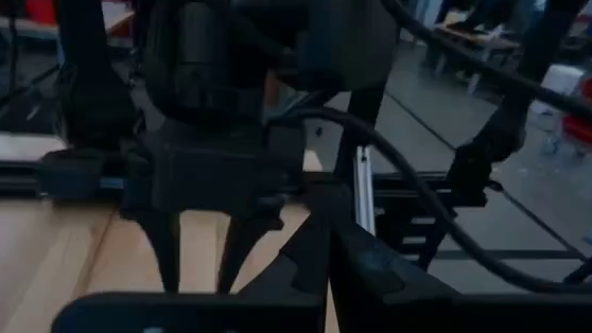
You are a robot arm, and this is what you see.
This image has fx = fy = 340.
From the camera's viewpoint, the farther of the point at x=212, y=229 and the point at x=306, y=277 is the point at x=212, y=229.
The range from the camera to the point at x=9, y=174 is 48.6 centimetres.
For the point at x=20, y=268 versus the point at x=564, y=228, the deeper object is the point at x=564, y=228.
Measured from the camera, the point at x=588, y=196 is 251.2 centimetres away.
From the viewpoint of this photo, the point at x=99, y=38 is 40.4 centimetres away.
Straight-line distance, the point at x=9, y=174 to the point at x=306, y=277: 58.7 centimetres.
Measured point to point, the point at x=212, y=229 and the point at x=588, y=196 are 308.5 centimetres apart.
